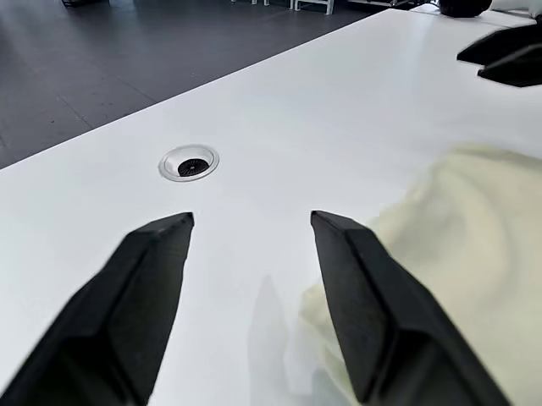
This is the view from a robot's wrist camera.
is the spot at pixel (204, 111) nearer to camera compared to the spot at pixel (264, 323)
[1] Yes
[2] No
[2]
Find which of the spot at pixel (292, 53) and the spot at pixel (423, 199) lies farther from the camera.
[1] the spot at pixel (292, 53)
[2] the spot at pixel (423, 199)
[1]
what depth is the spot at pixel (505, 307) at
[1] 21.3 cm
[2] 42.3 cm
[3] 15.2 cm
[4] 30.0 cm
[3]
Judging from the image, how far is the spot at pixel (292, 53) from the spot at pixel (505, 307)?
[1] 51.9 cm
[2] 109.7 cm
[1]
What's the distance to the spot at pixel (356, 183) from the camera position?
[1] 24.1 cm
[2] 5.1 cm
[3] 8.5 cm
[4] 14.3 cm
[1]
What's the camera's distance to the spot at pixel (15, 299)?
[1] 26.9 cm
[2] 18.6 cm
[2]
How far is the spot at pixel (15, 299) away from the spot at pixel (264, 323)?
[1] 7.2 cm
[2] 4.5 cm
[3] 18.5 cm
[4] 11.6 cm
[3]
